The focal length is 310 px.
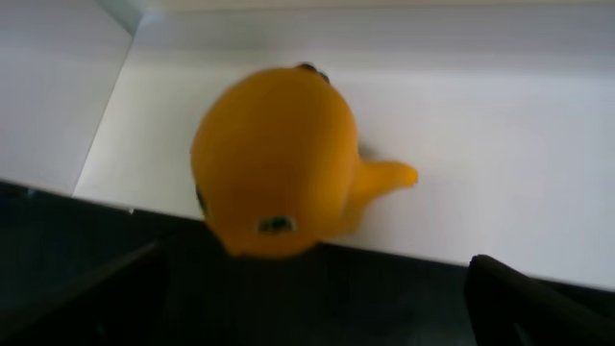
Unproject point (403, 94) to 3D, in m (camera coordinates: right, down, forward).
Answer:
(0.076, -0.058, 0.229)

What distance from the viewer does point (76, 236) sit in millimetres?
355

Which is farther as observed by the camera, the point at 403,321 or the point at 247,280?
the point at 247,280

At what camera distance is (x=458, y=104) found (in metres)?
0.22

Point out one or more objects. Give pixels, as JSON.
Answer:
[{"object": "round orange toy", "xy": [279, 158]}]

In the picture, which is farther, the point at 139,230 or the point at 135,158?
the point at 139,230

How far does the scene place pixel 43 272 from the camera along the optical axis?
14.08 inches

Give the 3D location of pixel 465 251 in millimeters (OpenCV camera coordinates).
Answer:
(100, 47, 188)

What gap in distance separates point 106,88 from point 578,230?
38.0 centimetres

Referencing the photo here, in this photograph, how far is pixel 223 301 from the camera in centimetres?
30.7

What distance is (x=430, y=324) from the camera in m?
0.26

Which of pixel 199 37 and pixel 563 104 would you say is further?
pixel 199 37

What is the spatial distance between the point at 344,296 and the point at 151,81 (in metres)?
0.27

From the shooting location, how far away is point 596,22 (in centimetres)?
21.3

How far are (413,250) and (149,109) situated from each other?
249 millimetres

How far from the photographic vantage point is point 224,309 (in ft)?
1.00

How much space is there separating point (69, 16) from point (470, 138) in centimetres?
32.7

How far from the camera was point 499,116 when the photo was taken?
208 mm
